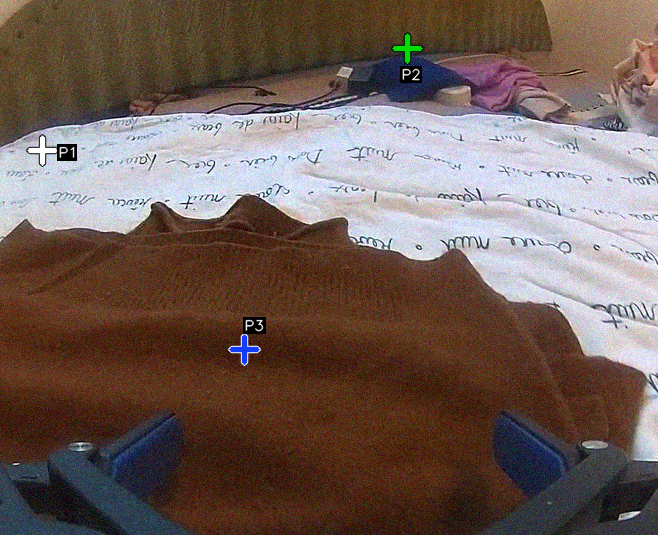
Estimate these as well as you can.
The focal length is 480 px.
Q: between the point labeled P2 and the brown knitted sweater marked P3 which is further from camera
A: the point labeled P2
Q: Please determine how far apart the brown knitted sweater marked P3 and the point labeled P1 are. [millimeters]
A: about 458 millimeters
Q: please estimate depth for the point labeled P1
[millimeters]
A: about 501 millimeters
